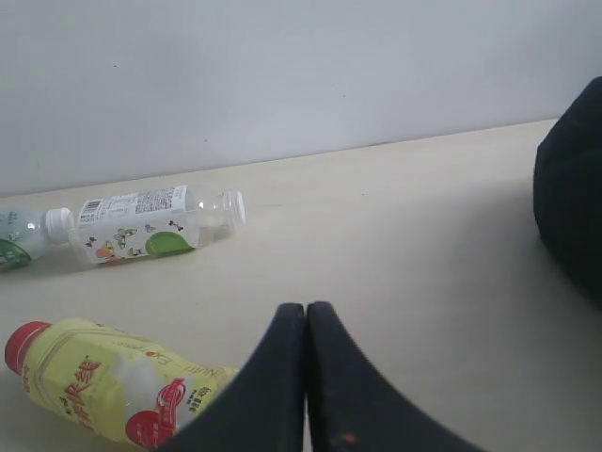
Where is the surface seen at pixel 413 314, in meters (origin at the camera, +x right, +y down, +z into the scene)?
(0.094, 0.088, 0.385)

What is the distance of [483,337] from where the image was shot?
13.96 inches

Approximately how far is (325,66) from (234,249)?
28.9 centimetres

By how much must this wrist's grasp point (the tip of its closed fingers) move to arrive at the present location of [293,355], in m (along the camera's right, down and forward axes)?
(-0.003, -0.005, -0.030)

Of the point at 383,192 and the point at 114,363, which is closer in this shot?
the point at 114,363

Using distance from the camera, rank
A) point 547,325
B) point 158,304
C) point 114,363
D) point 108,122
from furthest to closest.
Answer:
point 108,122 > point 158,304 > point 547,325 > point 114,363

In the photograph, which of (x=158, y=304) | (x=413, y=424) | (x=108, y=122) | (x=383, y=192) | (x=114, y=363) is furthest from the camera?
(x=108, y=122)

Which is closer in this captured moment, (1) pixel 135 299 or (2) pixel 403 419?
(2) pixel 403 419

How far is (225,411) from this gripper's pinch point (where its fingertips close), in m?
0.051

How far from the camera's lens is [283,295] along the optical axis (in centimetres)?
42.8

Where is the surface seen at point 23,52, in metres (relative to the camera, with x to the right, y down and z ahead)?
(-0.359, -0.203, 0.610)

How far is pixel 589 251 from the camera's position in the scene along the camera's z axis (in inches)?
13.24

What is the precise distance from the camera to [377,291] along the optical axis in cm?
41.5

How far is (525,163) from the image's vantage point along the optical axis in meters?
0.588

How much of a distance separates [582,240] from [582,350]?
7.8 cm

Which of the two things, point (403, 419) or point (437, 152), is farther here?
point (437, 152)

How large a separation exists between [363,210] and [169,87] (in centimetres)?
32.1

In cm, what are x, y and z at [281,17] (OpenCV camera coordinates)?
(-2.3, -24.3, 59.7)

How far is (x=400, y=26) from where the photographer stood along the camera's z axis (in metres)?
0.607

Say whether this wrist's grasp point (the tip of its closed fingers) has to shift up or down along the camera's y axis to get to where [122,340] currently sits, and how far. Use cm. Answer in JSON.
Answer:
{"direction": "down", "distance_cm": 5.7}

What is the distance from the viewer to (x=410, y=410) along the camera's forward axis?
71 mm

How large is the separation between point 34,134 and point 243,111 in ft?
0.990

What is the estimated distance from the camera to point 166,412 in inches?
10.15

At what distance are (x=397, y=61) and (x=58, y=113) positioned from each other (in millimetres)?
476

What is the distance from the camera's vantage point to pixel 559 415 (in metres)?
0.293

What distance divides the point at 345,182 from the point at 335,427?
54.5cm

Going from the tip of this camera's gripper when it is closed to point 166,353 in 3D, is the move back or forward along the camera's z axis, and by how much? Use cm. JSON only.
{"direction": "forward", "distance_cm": 18.4}
